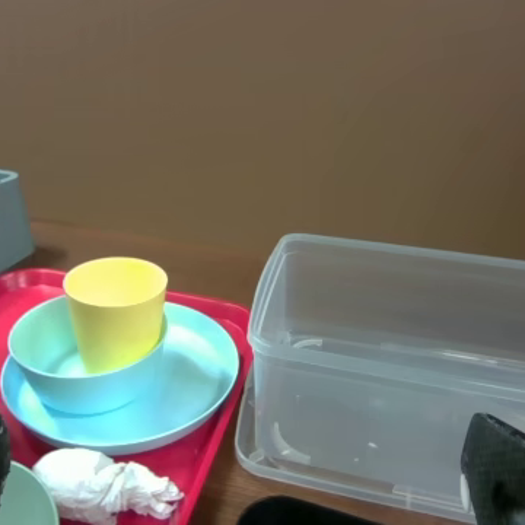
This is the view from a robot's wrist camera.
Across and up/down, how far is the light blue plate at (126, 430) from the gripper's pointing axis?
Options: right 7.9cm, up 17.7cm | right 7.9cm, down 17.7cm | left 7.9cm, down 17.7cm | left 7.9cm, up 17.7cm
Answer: left 7.9cm, down 17.7cm
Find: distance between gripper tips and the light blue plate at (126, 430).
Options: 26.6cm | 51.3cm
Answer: 26.6cm
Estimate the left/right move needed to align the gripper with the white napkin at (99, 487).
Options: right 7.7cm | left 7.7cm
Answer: left 7.7cm
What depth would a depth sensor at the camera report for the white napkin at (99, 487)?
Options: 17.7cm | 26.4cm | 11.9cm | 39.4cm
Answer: 26.4cm
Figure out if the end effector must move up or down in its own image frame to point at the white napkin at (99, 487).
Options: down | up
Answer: down
